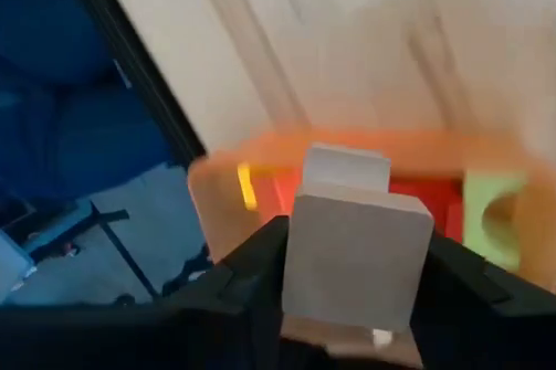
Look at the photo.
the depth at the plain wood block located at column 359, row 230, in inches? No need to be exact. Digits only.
3

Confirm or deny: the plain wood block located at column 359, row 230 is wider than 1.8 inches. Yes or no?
No.

